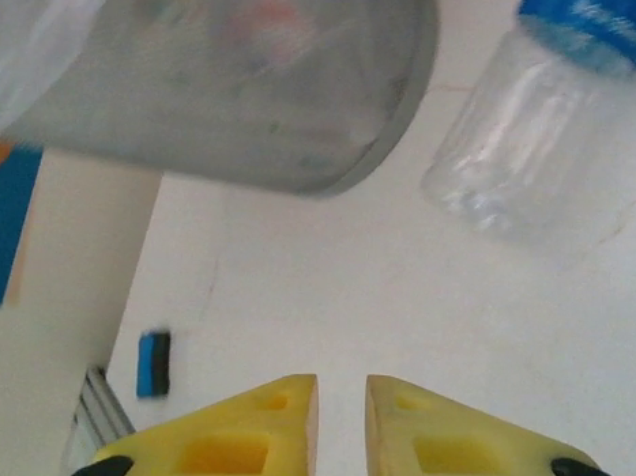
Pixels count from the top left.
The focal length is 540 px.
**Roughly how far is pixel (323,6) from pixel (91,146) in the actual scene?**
146 millimeters

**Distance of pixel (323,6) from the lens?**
294 millimeters

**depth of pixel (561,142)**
276 millimeters

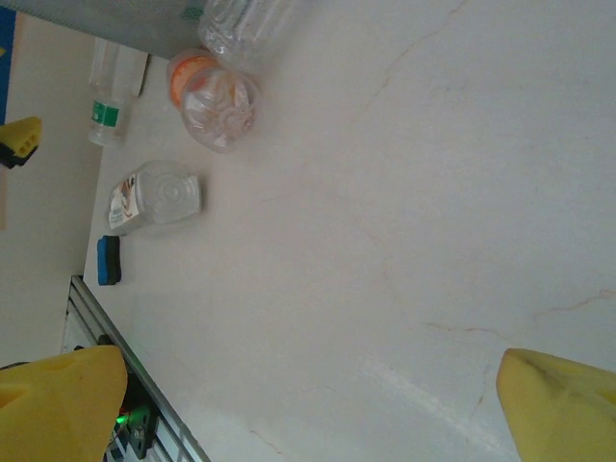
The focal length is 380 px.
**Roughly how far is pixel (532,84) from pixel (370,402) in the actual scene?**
198 millimeters

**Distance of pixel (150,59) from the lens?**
510 millimeters

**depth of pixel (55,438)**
71 millimeters

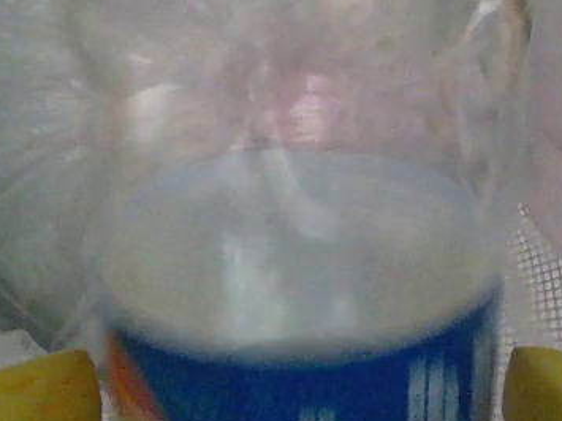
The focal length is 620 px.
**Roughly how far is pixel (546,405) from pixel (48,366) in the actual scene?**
66 millimeters

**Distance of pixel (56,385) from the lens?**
84 millimeters

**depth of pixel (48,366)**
87 millimeters

